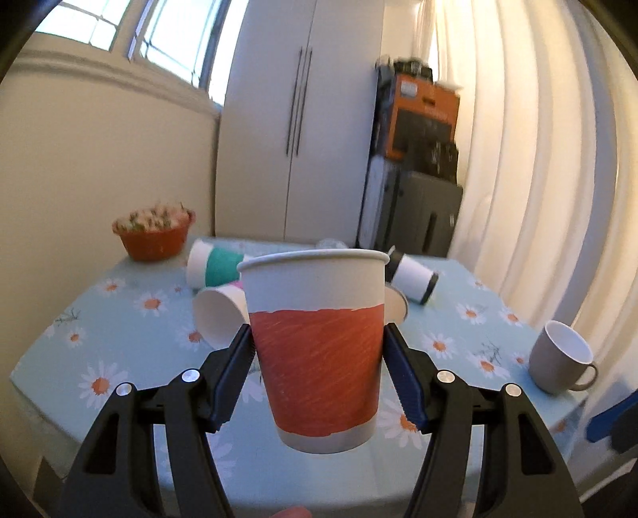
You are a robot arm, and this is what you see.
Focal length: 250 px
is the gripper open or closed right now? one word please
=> closed
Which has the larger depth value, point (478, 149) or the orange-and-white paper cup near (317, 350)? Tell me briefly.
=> That's point (478, 149).
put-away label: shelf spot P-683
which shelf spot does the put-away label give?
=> shelf spot P-683
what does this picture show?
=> a gripper holding up a paper cup above a floral-covered table with more cups scattered on it.
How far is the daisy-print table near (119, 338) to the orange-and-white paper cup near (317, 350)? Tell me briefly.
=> ~274mm
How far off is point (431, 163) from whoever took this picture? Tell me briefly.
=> The camera is 1091mm from point (431, 163).
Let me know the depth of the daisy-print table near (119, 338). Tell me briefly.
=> 211mm or so.
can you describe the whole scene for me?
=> a black gripper is holding a white paper cup with an orange-red band over a table with a light blue daisy-print cover. other paper cups lie on their sides behind it, with a mug on the right and an orange basket at the back left. a tall white cabinet, stacked cases and pale curtains are in the background.
